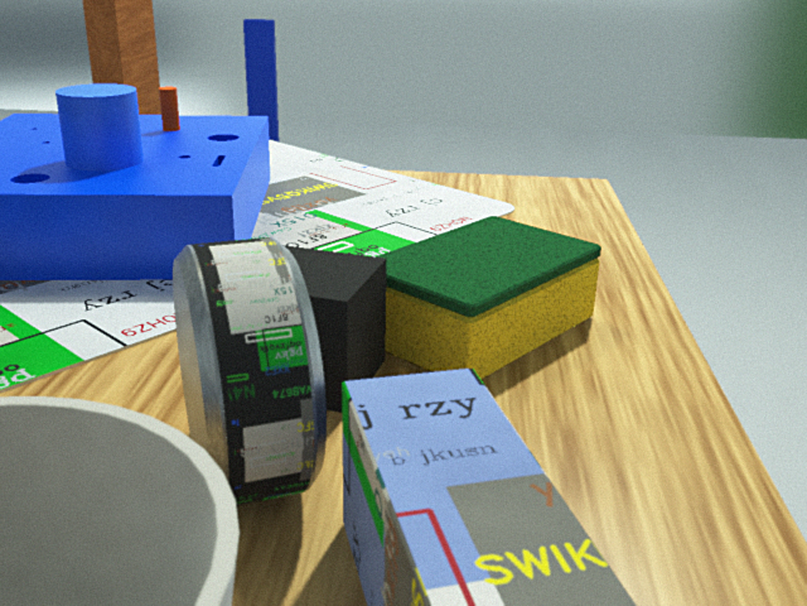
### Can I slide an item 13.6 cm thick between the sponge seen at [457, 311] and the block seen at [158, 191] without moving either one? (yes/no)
no

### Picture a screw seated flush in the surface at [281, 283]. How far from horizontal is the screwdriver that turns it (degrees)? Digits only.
62

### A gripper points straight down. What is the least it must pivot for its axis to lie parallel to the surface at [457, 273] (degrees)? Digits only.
90

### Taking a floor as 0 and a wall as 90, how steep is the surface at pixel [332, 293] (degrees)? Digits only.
2

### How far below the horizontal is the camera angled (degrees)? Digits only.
24

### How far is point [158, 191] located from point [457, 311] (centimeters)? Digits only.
18.9

